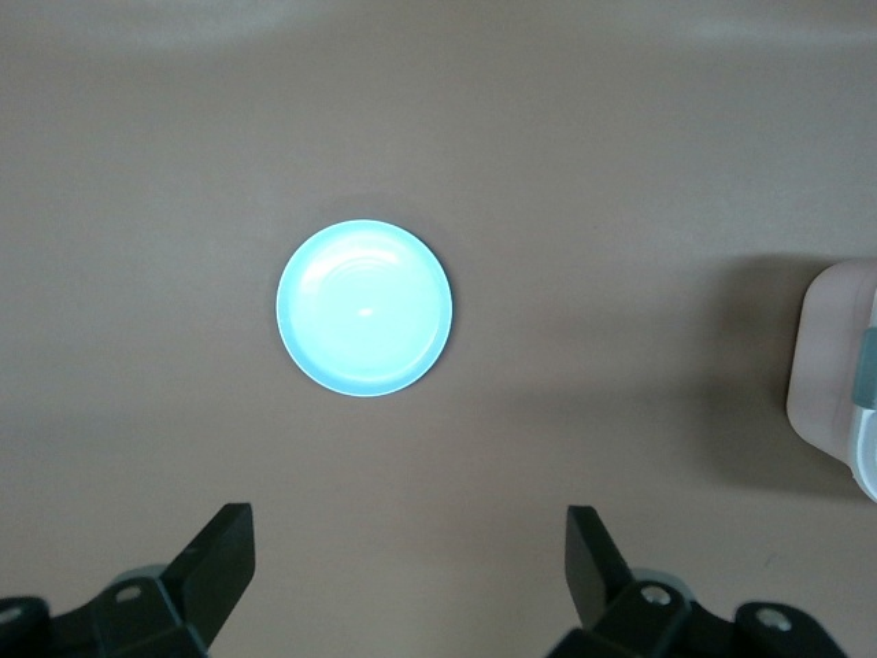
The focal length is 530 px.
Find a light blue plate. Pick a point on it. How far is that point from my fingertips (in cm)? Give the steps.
Where the fingertips would meet: at (409, 535), depth: about 16.4 cm
Light blue plate: at (363, 294), depth: about 57.3 cm
Forward = object depth - fingertip depth = 57.3 - 16.4 = 40.9 cm
Right of the fingertips: about -7.5 cm
Down from the fingertips: about -10.6 cm
Straight-line distance = sqrt(forward^2 + right^2 + down^2) = sqrt(40.9^2 + (-7.5)^2 + (-10.6)^2) = 42.9 cm
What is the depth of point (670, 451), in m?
0.582
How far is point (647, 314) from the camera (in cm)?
56.8
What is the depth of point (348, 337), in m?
0.578
